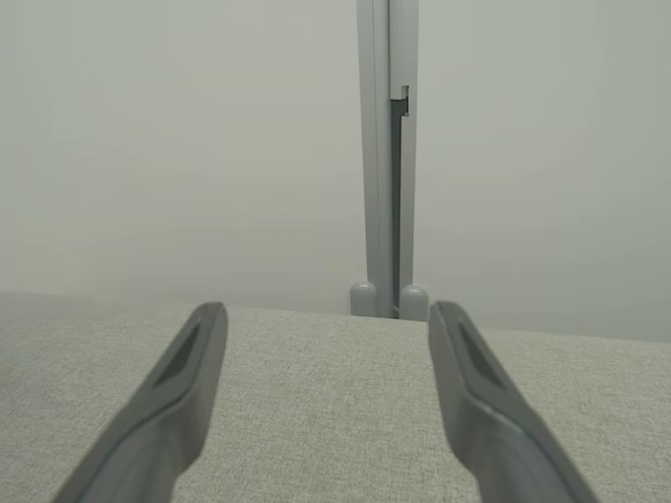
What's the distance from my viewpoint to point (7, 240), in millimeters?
854 mm
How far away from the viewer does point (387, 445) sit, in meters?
0.246 m
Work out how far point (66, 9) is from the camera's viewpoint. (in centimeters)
65.8 cm
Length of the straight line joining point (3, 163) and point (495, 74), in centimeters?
74.2 cm
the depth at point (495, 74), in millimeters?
568 mm
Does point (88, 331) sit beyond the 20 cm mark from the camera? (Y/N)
Y
